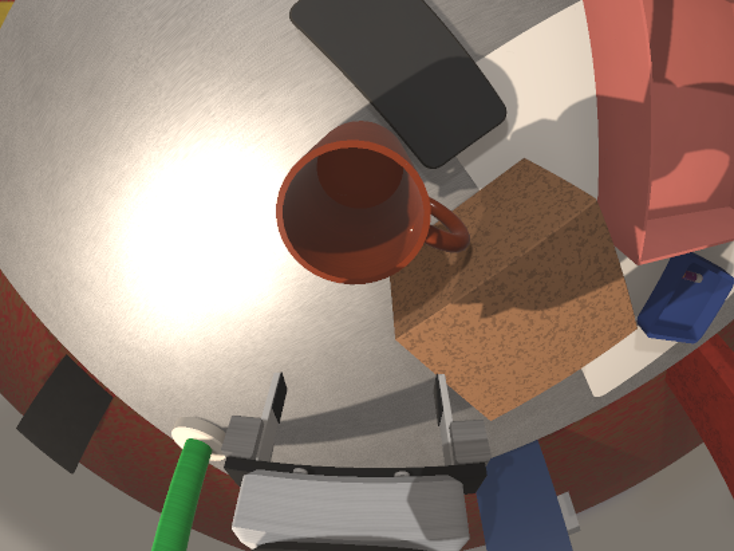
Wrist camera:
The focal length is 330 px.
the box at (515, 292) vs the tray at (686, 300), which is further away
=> the tray
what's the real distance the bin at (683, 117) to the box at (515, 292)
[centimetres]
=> 25.3 centimetres
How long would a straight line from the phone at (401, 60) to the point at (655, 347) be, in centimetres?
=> 45.3 centimetres
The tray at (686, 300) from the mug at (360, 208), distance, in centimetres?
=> 40.8 centimetres
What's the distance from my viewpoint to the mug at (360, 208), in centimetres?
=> 23.8 centimetres
